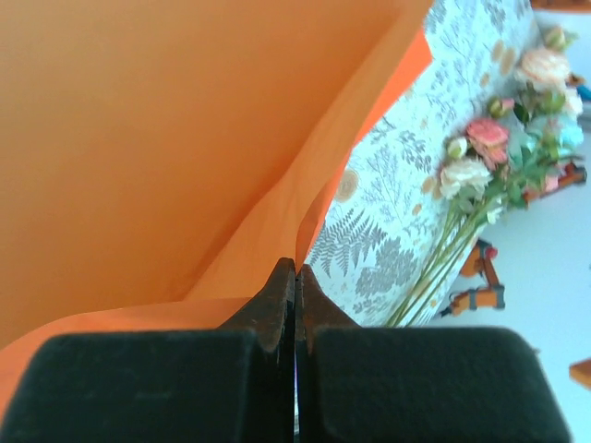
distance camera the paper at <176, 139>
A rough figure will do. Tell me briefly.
256 millimetres from the camera.
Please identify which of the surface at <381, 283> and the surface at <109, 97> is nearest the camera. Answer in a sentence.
That would be the surface at <109, 97>.
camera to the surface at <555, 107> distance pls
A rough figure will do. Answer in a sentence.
The camera is 499 millimetres from the surface at <555, 107>.
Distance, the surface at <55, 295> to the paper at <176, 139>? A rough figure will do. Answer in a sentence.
The distance is about 144 millimetres.
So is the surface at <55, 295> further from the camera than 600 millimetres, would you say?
no
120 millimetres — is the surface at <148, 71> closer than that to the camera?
no
